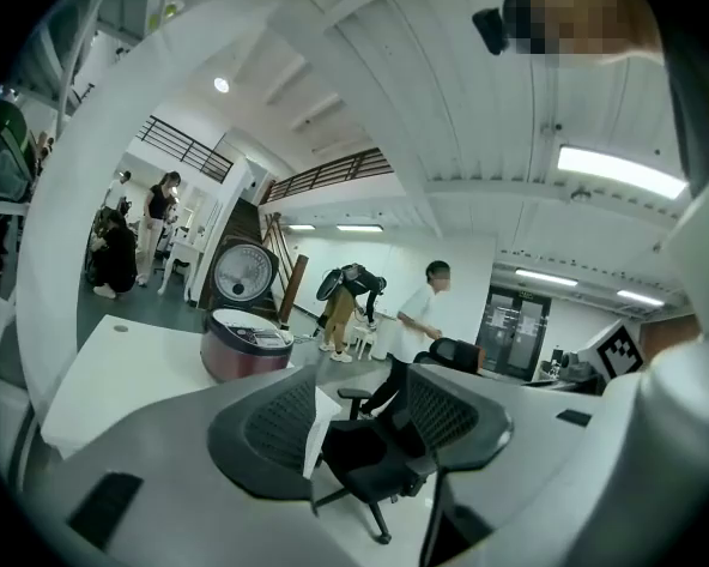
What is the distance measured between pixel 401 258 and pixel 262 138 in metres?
5.864

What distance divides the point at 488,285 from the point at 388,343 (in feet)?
6.234

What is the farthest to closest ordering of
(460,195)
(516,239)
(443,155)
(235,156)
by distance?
1. (235,156)
2. (516,239)
3. (460,195)
4. (443,155)

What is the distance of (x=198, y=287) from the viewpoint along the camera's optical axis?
6.706ft

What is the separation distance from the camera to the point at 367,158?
3.171 meters

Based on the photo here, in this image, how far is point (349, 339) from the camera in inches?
116.09

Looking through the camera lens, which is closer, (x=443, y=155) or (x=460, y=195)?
(x=443, y=155)

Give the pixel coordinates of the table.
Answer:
(131, 378)

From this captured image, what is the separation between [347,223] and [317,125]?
355.6 centimetres

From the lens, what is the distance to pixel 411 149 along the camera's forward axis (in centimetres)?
161.4

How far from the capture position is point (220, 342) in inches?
16.23

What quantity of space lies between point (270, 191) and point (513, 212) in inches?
267.68

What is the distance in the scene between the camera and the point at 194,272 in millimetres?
2142

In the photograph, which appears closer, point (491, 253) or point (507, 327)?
point (491, 253)

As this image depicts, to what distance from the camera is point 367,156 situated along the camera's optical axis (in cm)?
319.1

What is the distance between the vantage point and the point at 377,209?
3.318m

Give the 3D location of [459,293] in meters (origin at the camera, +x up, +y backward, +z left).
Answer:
(-0.166, -2.747, -1.751)

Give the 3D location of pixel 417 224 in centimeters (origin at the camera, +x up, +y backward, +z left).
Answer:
(117.3, -336.4, -124.7)
